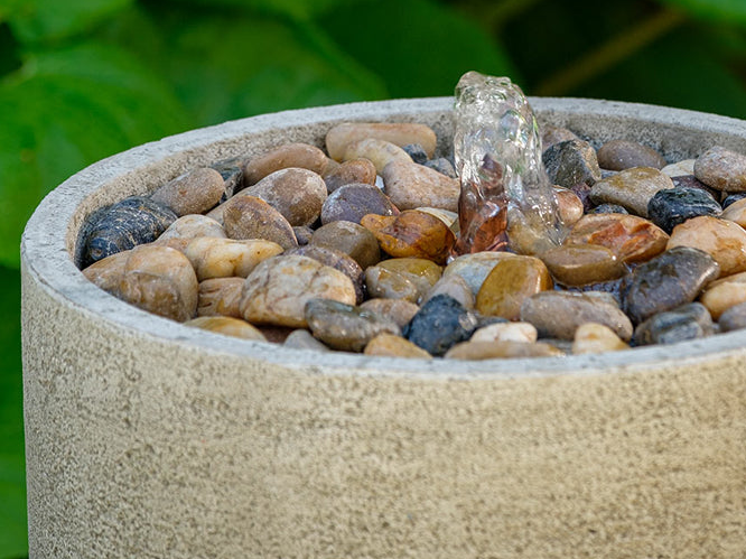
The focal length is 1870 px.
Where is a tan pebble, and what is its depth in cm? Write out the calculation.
Location: (379, 133)
Endpoints: (326, 137), (435, 134)
Span in pixels = √((435 − 326)² + (137 − 134)²) = 109 px
True span ≈ 5.9 cm
Depth = focal length × true span ÷ span in pixels = 1870 × 5.9 ÷ 109 = 101.2 cm
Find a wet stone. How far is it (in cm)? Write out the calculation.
Location: (668, 281)
Endpoints: (623, 305), (712, 258)
Span in pixels = √((712 − 623)² + (305 − 258)²) = 101 px
True span ≈ 4.4 cm
Depth = focal length × true span ÷ span in pixels = 1870 × 4.4 ÷ 101 = 81.5 cm
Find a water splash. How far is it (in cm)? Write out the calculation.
Location: (501, 170)
Endpoints: (483, 74), (519, 253)
Span in pixels = √((519 − 483)² + (253 − 74)²) = 183 px
True span ≈ 8.9 cm
Depth = focal length × true span ÷ span in pixels = 1870 × 8.9 ÷ 183 = 90.9 cm
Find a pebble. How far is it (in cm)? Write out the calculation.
Location: (291, 289)
Endpoints: (240, 300), (347, 278)
Span in pixels = √((347 − 240)² + (300 − 278)²) = 109 px
True span ≈ 4.8 cm
Depth = focal length × true span ÷ span in pixels = 1870 × 4.8 ÷ 109 = 82.3 cm
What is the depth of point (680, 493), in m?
0.72
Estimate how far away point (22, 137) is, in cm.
123.8
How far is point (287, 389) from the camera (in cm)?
72.0
